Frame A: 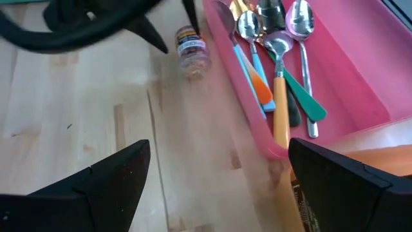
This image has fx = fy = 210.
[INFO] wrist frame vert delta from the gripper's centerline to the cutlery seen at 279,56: 3.1 cm up.
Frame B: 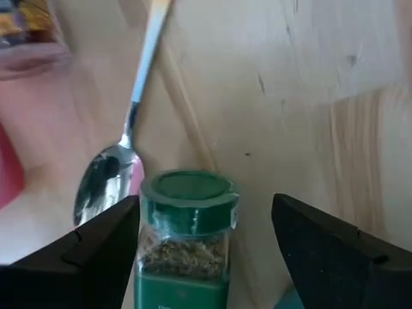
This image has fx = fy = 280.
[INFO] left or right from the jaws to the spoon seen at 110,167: Left.
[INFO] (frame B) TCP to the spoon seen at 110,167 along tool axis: 3.3 cm.
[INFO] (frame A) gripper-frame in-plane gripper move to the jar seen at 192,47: 2.6 cm to the left; 4.3 cm up.
